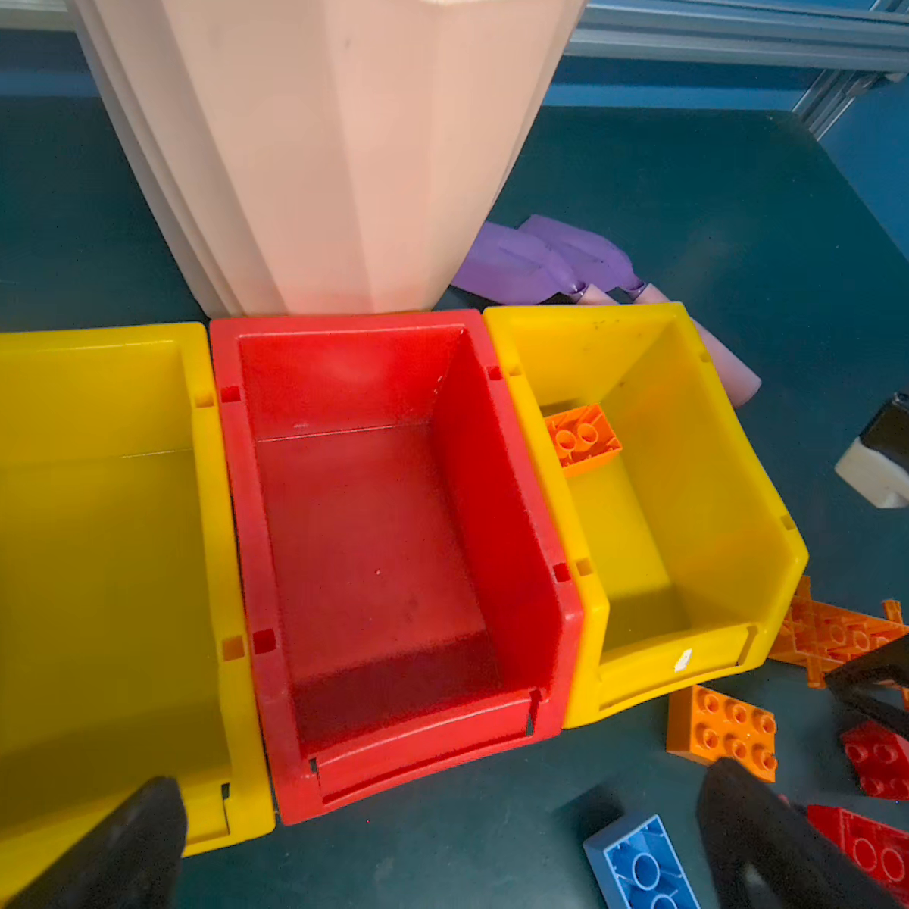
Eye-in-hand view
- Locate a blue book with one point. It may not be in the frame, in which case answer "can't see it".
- can't see it
